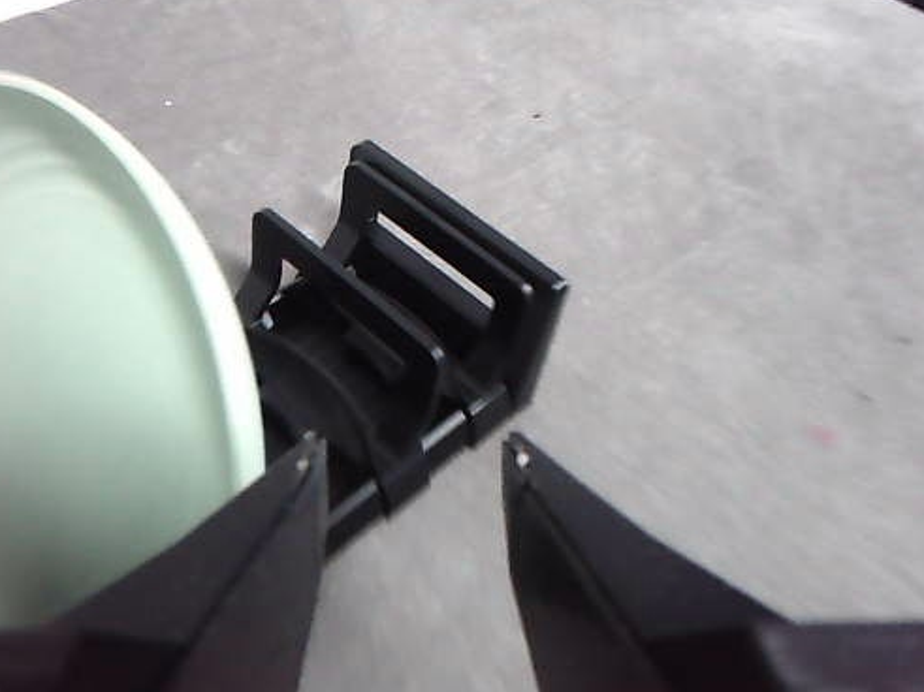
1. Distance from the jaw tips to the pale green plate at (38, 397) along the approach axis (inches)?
4.4 in
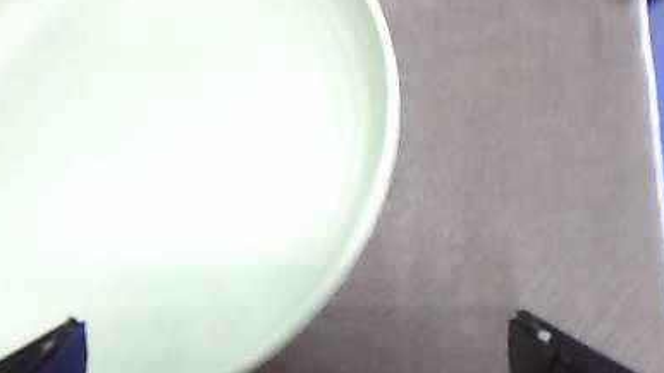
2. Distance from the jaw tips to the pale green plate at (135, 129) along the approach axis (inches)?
6.5 in
